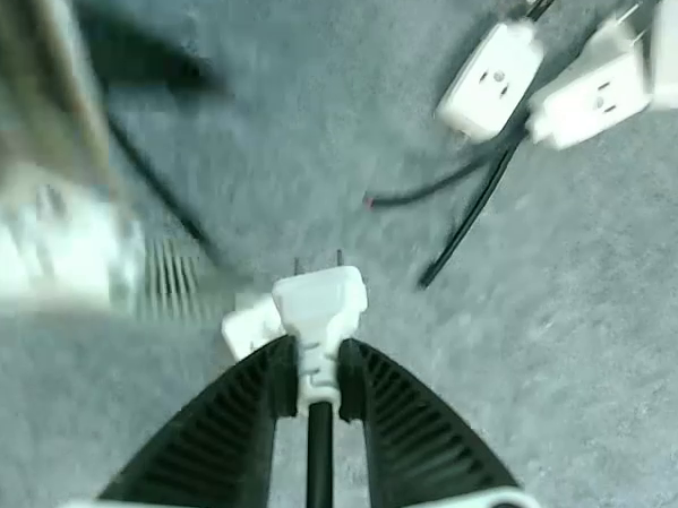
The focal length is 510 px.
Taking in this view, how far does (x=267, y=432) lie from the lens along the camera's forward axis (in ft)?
0.337

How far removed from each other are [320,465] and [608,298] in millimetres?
214

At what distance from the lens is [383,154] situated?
24.6 centimetres

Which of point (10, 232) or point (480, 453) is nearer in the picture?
point (480, 453)

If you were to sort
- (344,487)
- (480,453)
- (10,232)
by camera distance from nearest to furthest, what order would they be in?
(480,453) → (10,232) → (344,487)

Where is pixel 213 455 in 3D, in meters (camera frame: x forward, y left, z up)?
(0.089, 0.022, -0.035)

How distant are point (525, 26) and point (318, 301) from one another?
18.6cm

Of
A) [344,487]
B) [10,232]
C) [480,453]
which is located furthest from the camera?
[344,487]

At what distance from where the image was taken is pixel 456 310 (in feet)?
0.827

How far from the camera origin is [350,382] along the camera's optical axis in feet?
0.383

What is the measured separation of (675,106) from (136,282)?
0.891 feet

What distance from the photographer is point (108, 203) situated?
0.762ft

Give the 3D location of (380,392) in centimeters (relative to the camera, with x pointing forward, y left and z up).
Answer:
(10.9, -0.9, -3.0)

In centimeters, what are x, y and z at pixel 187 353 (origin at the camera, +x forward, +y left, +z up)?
(23.9, 7.0, -4.6)

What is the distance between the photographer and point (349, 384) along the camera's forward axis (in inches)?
4.60

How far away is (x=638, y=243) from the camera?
0.264 metres

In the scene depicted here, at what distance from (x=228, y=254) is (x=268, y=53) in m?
0.094

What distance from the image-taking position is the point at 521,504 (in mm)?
75

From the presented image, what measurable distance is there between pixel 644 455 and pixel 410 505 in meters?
0.253

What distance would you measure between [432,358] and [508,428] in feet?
0.180

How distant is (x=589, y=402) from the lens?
0.862 ft

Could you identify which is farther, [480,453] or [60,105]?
[60,105]

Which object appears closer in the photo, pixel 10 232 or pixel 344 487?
pixel 10 232
